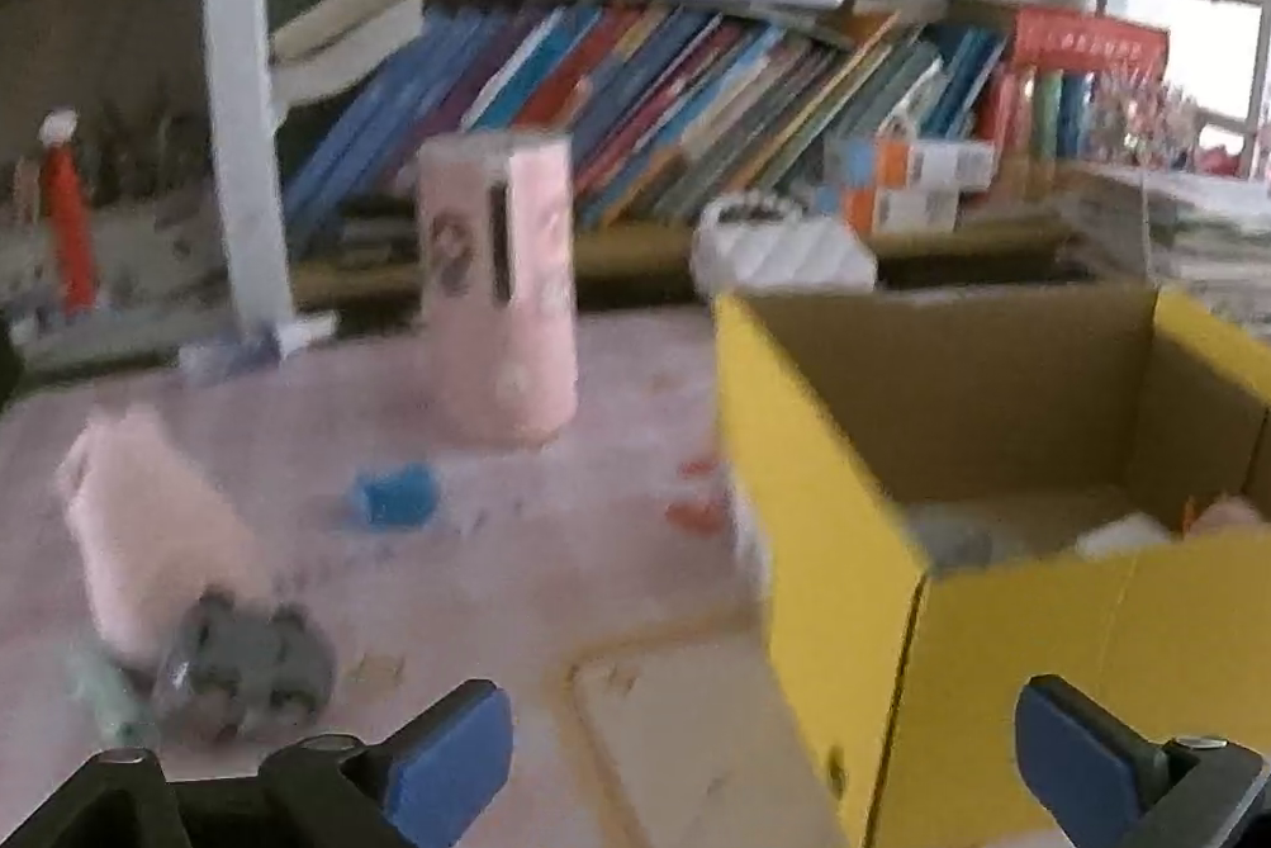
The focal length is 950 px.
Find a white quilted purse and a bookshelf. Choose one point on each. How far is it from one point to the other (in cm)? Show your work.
White quilted purse: at (782, 250), depth ≈ 67.4 cm
Bookshelf: at (712, 98), depth ≈ 73.1 cm
Gap across the image ≈ 15.3 cm
Depth gap = 73.1 - 67.4 = 5.7 cm
Straight-line distance = √(gap across the image² + depth gap²) = √(15.3² + 5.7²) = 16.3 cm
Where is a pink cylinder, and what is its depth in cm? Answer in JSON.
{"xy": [498, 285], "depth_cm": 45.6}
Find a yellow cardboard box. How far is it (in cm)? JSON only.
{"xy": [1030, 643], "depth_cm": 24.1}
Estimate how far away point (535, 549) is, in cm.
42.2
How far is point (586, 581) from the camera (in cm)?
40.4
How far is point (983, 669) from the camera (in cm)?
24.1
